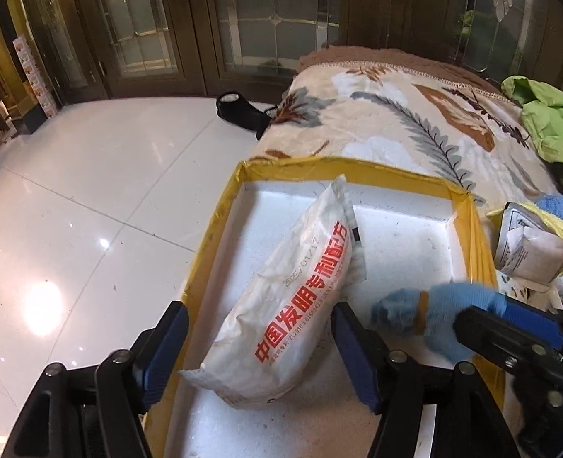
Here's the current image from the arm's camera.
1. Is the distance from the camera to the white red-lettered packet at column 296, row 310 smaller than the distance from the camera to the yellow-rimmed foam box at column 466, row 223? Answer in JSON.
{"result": true}
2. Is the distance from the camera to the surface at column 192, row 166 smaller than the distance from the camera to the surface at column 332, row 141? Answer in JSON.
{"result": false}
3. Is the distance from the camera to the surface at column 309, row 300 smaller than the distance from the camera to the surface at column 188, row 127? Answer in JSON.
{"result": true}
